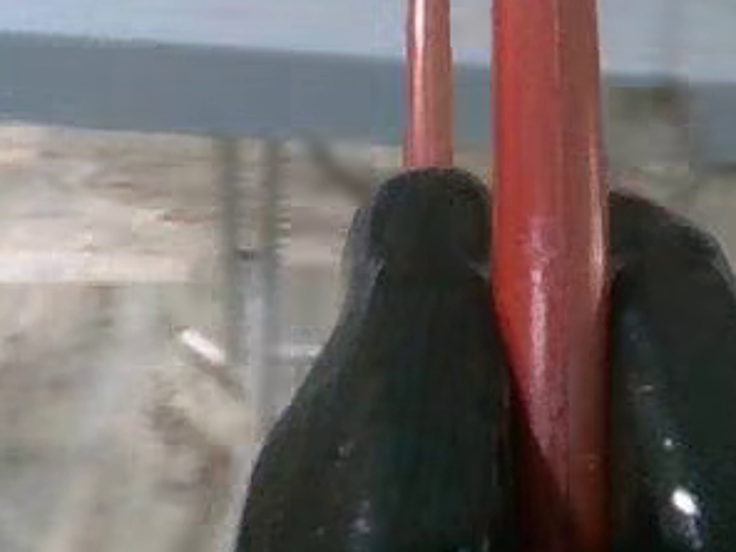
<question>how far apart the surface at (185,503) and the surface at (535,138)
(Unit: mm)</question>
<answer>1064 mm</answer>
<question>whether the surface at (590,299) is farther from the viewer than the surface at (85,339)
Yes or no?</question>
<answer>no</answer>
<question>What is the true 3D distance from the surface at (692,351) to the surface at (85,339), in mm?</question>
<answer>1258 mm</answer>
